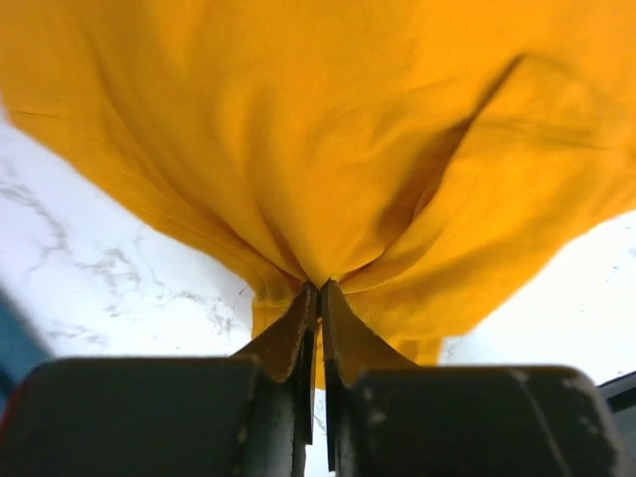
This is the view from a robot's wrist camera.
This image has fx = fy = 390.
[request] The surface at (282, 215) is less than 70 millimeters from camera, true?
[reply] no
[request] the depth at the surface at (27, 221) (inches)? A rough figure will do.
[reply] Estimated at 6 inches.
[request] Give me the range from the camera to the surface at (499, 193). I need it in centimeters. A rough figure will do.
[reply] Depth: 15 centimeters.
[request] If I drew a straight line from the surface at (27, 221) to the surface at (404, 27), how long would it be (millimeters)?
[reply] Around 157 millimeters.
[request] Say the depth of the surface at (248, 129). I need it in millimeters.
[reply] It's about 138 millimeters away.
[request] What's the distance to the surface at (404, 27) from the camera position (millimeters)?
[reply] About 131 millimeters from the camera.
